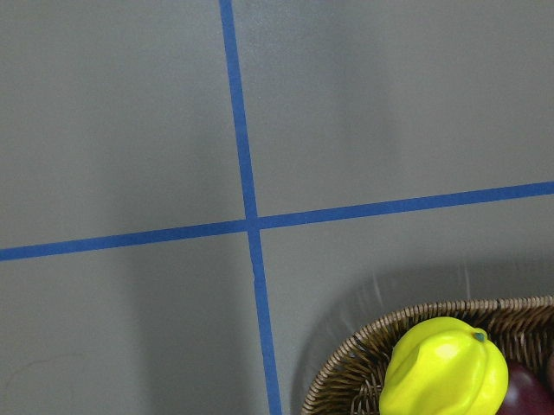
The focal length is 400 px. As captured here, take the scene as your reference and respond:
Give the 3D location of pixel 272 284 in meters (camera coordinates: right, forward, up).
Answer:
(-0.004, 0.332, -0.065)

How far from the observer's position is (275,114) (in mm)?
332

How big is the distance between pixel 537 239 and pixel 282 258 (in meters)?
0.21

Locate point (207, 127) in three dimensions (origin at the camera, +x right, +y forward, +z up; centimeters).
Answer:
(-5.8, 33.4, 6.6)

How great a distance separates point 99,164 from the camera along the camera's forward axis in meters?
0.34

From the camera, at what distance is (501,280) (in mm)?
324

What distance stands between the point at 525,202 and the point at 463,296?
0.09m

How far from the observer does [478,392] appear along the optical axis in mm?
256

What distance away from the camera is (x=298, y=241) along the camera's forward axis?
0.33 meters

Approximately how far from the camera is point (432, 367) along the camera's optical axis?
0.26 metres

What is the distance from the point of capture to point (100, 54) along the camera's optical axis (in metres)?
0.34

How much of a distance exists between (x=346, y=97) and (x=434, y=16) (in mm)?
97

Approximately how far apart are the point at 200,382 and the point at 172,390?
24mm

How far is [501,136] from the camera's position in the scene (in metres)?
0.32

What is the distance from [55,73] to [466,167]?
0.35 metres

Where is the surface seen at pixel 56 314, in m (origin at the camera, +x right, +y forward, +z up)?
(-0.188, 0.339, -0.092)

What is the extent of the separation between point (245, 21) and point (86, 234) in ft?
0.73

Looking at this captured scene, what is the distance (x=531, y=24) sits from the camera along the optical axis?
12.73 inches
